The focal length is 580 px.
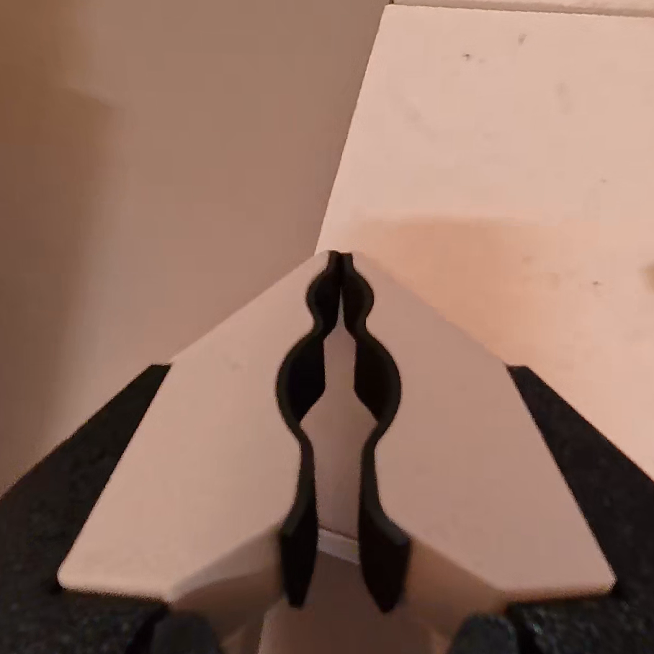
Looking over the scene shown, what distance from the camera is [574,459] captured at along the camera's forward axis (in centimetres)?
7.9

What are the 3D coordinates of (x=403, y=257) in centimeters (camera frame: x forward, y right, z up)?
(15.0, 2.0, 1.8)

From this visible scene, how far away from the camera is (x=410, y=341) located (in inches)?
4.05

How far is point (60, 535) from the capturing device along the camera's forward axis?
0.071 metres

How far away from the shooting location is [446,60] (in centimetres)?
15.6

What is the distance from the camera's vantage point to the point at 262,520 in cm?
7.2

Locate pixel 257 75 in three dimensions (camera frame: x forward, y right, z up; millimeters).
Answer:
(214, -25, 93)

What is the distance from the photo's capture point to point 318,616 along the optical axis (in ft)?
0.627

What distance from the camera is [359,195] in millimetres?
155

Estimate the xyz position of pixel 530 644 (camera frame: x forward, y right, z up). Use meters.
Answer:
(0.060, 0.021, -0.033)

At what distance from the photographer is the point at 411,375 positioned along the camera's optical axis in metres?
0.095

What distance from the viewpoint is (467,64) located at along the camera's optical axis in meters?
0.154
